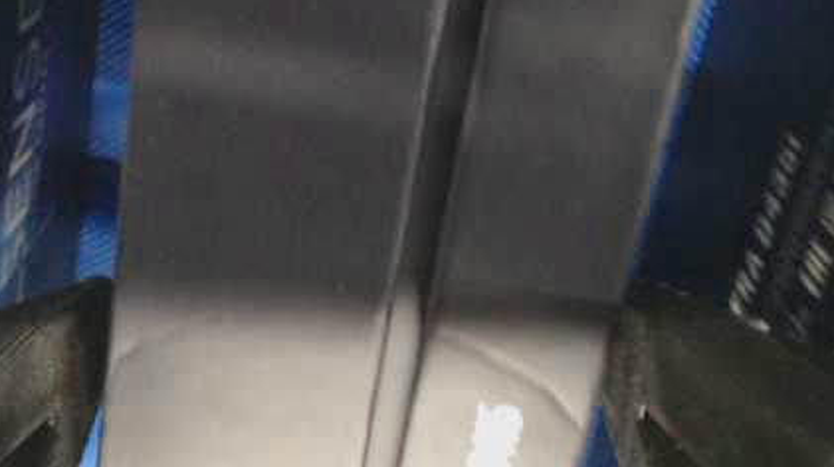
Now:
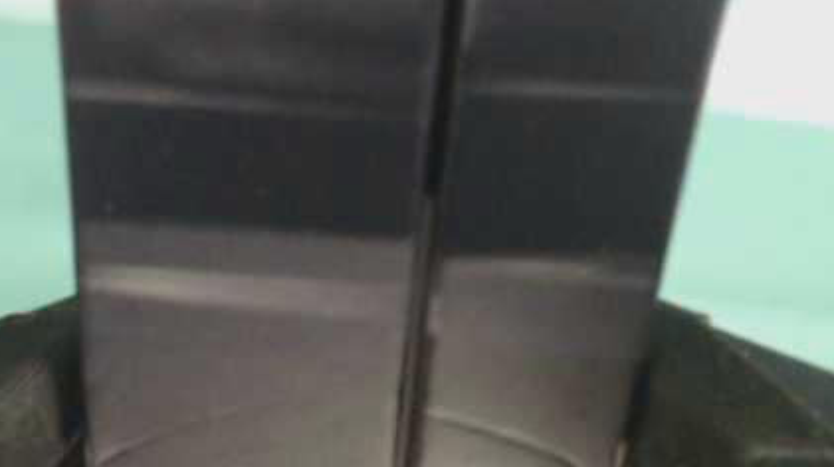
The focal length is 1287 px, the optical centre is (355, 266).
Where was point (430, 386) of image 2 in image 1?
moved
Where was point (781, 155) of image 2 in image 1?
out of view
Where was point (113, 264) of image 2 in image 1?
moved
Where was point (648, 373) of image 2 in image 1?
on the gripper
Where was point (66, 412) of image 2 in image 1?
on the gripper
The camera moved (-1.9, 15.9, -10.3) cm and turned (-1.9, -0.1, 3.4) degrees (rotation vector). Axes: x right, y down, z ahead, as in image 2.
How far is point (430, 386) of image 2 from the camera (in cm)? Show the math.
Match in image 1: it moved, so can't triangulate
Estimated depth: about 11.5 cm
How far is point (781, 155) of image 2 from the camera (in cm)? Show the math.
Match in image 1: out of view, so can't triangulate
Estimated depth: about 42.5 cm
